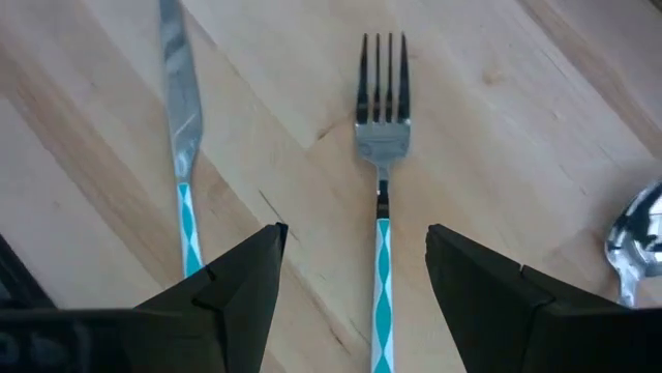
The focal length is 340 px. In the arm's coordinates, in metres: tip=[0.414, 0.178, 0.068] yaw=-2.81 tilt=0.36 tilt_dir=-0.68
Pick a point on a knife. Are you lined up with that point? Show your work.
Knife: pixel (182, 135)
Spot straight below the gripper: (377, 213)
Gap right in the picture: about -0.111 m
Gap up in the picture: about 0.043 m
Picture right, in the arm's axes = (cos(yaw), sin(yaw)) = (cos(-2.81), sin(-2.81)) = (-0.946, -0.326)
Picture up, in the arm's axes = (-sin(yaw), cos(yaw)) = (0.326, -0.946)
Move = gap right * picture right + gap up * picture up = -0.111 * (-0.946, -0.326) + 0.043 * (0.326, -0.946) = (0.119, -0.004) m
Target = tip + move = (0.414, 0.178) + (0.119, -0.004) = (0.533, 0.174) m
Distance to move = sqrt(0.119^2 + (-0.004)^2) = 0.119 m
Lined up (within 0.02 m)? 0.119 >= 0.02, so no
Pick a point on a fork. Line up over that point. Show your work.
Fork: pixel (381, 176)
Spot straight below the gripper: (377, 213)
Gap right in the picture: about 0.001 m
Gap up in the picture: about 0.020 m
Picture right, in the arm's axes = (cos(yaw), sin(yaw)) = (cos(-2.81), sin(-2.81)) = (-0.946, -0.326)
Picture up, in the arm's axes = (-sin(yaw), cos(yaw)) = (0.326, -0.946)
Move = gap right * picture right + gap up * picture up = 0.001 * (-0.946, -0.326) + 0.020 * (0.326, -0.946) = (0.006, -0.019) m
Target = tip + move = (0.414, 0.178) + (0.006, -0.019) = (0.420, 0.159) m
Distance to move = sqrt(0.006^2 + (-0.019)^2) = 0.01992 m
Lined up already (within 0.02 m)? 0.01992 < 0.02, so yes
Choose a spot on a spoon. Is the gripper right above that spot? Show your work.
Spoon: pixel (636, 233)
Spot straight below the gripper: (377, 213)
Gap right in the picture: about 0.121 m
Gap up in the picture: about -0.006 m
Picture right, in the arm's axes = (cos(yaw), sin(yaw)) = (cos(-2.81), sin(-2.81)) = (-0.946, -0.326)
Picture up, in the arm's axes = (-sin(yaw), cos(yaw)) = (0.326, -0.946)
Move = gap right * picture right + gap up * picture up = 0.121 * (-0.946, -0.326) + (-0.006) * (0.326, -0.946) = (-0.116, -0.034) m
Target = tip + move = (0.414, 0.178) + (-0.116, -0.034) = (0.298, 0.144) m
Distance to move = sqrt((-0.116)^2 + (-0.034)^2) = 0.121 m
Lined up (within 0.02 m)? 0.121 >= 0.02, so no
